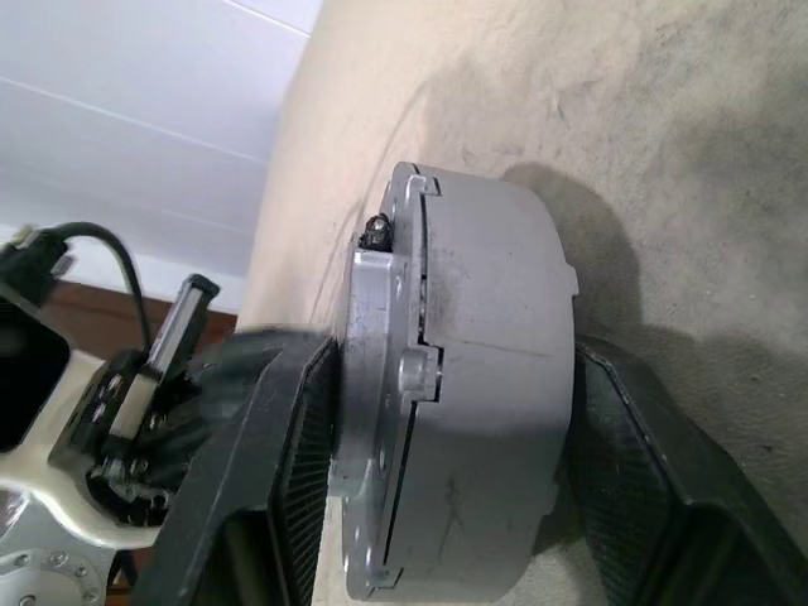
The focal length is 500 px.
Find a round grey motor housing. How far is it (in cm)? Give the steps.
Location: (458, 341)
Opposite edges: (342, 378), (571, 396)
Size in pixels = sqrt((571 - 342)^2 + (396 - 378)^2) = 230 px
True size: about 3.8 cm
Depth = focal length * true size / size in pixels = 500 * 3.8 / 230 = 8.3 cm
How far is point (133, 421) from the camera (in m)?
0.168
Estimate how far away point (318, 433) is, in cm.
7.9
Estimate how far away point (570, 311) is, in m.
0.081
